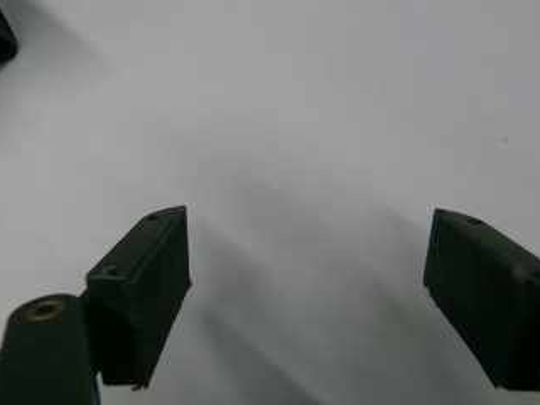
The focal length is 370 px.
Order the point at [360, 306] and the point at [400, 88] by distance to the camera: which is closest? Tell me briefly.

The nearer one is the point at [360, 306].

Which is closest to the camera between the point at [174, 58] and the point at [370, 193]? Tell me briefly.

The point at [370, 193], it seems.

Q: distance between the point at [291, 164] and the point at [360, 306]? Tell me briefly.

Around 5.6 centimetres.

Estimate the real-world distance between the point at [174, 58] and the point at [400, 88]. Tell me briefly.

About 9.8 centimetres.

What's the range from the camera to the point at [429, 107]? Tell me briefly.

14.9 centimetres, roughly.

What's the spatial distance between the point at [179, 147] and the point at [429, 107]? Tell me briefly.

They're about 10.2 centimetres apart.

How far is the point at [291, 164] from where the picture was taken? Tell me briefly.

I'd say 13.7 centimetres.

